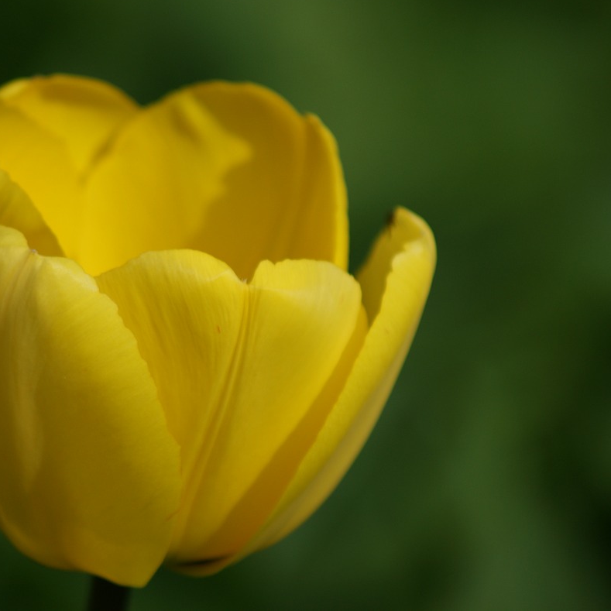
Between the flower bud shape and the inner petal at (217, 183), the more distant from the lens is the inner petal.
